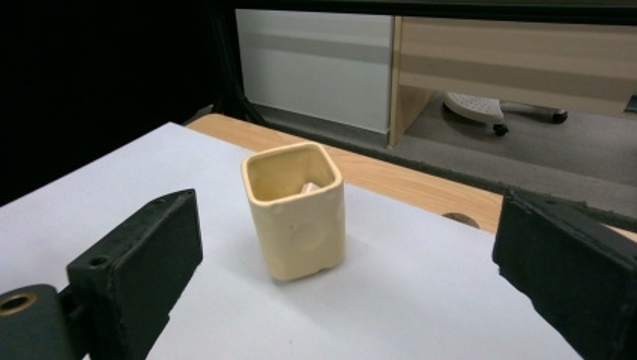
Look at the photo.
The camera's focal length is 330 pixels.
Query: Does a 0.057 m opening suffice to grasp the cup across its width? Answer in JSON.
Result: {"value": false}
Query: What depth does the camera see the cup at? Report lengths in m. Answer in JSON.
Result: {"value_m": 0.27}
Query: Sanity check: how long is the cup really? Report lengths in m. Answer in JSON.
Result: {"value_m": 0.13}
